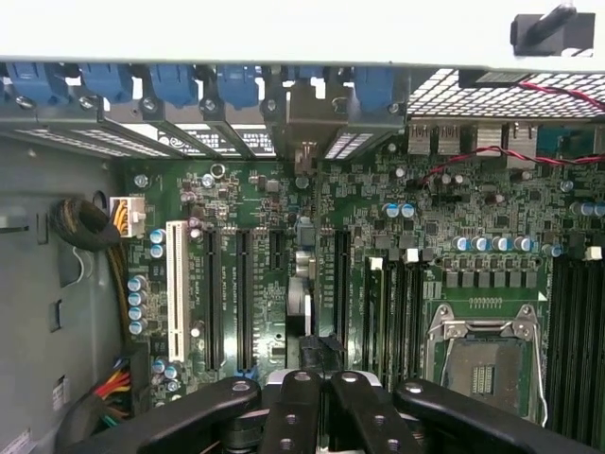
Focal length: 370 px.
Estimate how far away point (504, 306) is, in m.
0.24
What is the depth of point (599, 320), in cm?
24.1
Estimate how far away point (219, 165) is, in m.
0.23
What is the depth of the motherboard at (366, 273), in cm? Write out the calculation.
Actual size ≈ 27.4 cm
Edge pixels: (129, 262), (552, 282)
Size in the image = √((552 − 129)² + (282 − 262)²) = 423 px
Depth = focal length × actual size ÷ size in the image = 370 × 27.4 ÷ 423 = 24.0 cm
